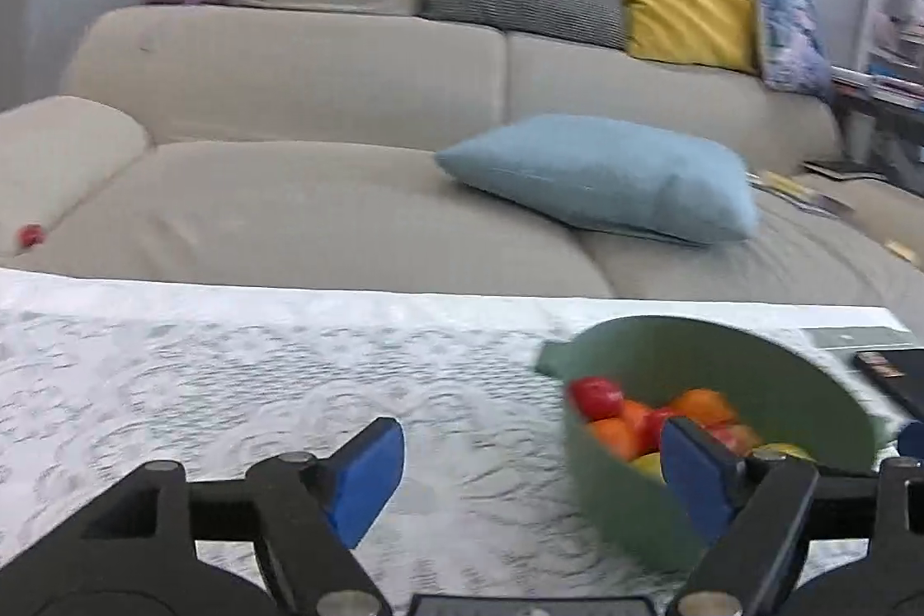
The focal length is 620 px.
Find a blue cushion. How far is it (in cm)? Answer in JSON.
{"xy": [608, 176], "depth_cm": 82.5}
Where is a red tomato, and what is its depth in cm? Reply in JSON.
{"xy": [594, 395], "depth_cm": 35.8}
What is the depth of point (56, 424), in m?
0.31
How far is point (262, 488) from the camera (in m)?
0.09
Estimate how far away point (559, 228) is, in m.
0.87
